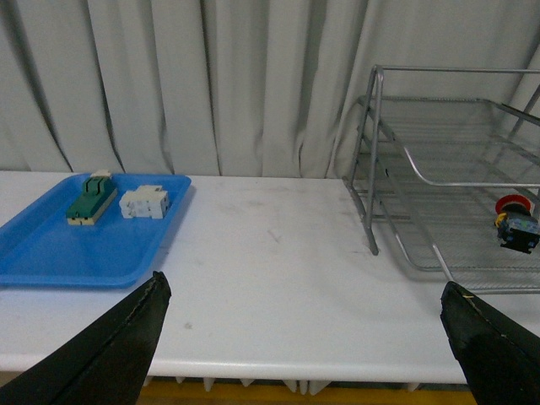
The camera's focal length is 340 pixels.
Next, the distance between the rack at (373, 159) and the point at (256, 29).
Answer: Roughly 306mm
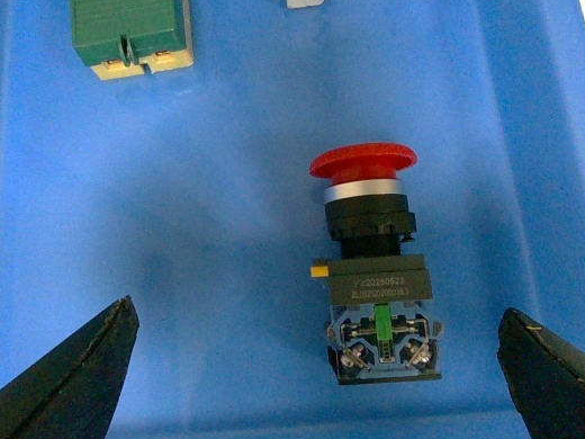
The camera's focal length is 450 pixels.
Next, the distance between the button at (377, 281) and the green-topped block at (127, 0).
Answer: Roughly 145mm
